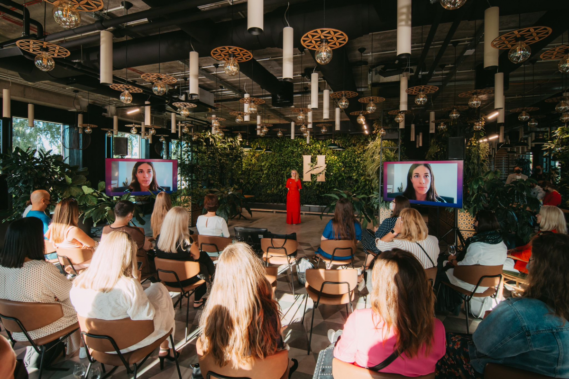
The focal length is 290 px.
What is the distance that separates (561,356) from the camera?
1.32m

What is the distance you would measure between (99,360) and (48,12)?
187 inches

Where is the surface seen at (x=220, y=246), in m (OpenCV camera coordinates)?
(-0.84, 0.74, 3.75)

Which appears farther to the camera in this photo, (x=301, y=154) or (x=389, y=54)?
(x=301, y=154)

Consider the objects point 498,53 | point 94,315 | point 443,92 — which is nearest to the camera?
point 94,315

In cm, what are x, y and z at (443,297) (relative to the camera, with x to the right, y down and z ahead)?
(176, 120, 318)

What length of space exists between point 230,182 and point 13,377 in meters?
8.91

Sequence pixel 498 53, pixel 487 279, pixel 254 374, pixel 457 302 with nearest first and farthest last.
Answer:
pixel 254 374 < pixel 498 53 < pixel 487 279 < pixel 457 302

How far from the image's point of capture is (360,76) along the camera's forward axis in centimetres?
671

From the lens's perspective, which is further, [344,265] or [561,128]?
[561,128]

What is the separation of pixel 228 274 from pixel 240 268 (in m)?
0.07

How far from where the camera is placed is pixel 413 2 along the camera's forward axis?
3014 mm

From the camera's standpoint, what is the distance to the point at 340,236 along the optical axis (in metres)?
3.78

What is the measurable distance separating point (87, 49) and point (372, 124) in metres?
8.61

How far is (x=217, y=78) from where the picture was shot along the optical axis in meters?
6.86

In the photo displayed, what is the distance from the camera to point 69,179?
5352 mm

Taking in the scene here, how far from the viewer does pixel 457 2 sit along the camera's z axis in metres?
1.67

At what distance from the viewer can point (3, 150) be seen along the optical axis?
6.92 m

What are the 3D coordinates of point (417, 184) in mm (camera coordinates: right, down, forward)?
(2517, -103, 5402)

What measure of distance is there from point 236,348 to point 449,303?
2808 millimetres

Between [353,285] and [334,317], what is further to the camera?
[334,317]

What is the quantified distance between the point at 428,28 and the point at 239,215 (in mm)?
7516

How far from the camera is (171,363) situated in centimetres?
244
